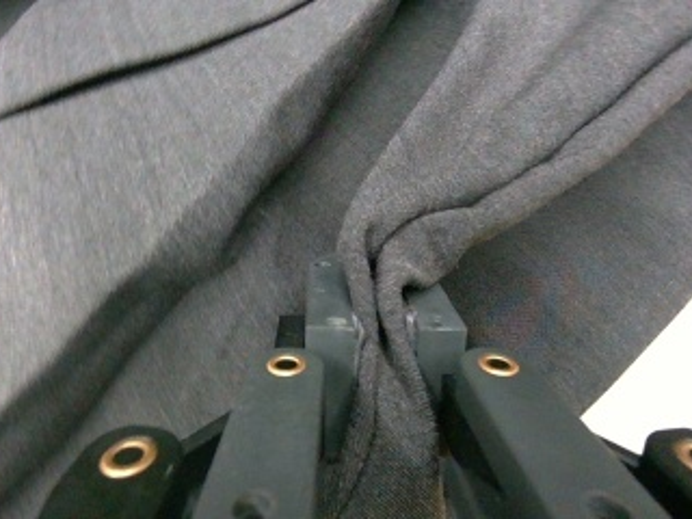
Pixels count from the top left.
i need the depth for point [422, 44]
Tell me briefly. 0.143m from the camera.
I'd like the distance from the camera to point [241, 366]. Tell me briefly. Looks like 0.109m.
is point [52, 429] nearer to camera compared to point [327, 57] yep
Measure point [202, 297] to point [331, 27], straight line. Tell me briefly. About 0.084m.
